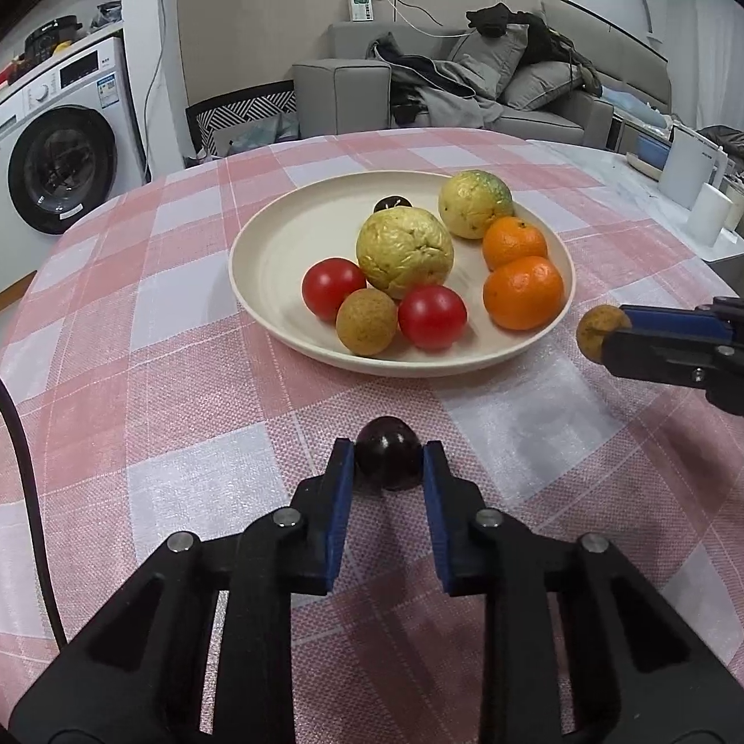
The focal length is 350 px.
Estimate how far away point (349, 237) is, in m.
0.226
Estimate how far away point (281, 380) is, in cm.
15.6
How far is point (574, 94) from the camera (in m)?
1.138
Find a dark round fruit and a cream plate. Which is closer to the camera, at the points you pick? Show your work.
Dark round fruit: pixel (389, 450), depth ~ 11.4 cm
Cream plate: pixel (309, 225), depth ~ 23.0 cm
Depths: 11.4 < 23.0
Answer: dark round fruit
